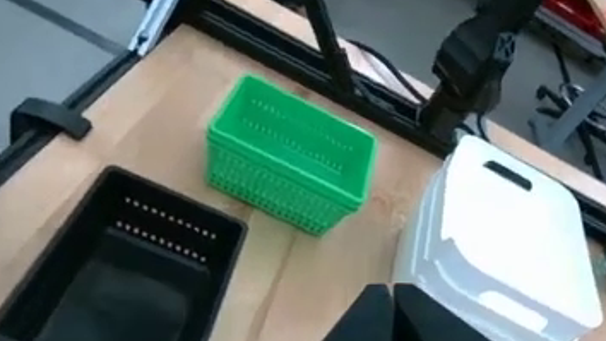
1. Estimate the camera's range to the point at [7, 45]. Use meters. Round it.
Roughly 1.8 metres
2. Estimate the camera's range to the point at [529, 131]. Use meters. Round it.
Roughly 2.8 metres
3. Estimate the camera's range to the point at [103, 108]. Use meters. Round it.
Roughly 0.5 metres
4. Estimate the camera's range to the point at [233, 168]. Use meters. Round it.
Roughly 0.5 metres
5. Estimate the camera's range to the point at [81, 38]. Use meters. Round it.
Roughly 2.0 metres
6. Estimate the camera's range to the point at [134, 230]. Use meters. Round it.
Roughly 0.4 metres
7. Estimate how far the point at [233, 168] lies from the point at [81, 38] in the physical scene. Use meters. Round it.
Roughly 1.7 metres
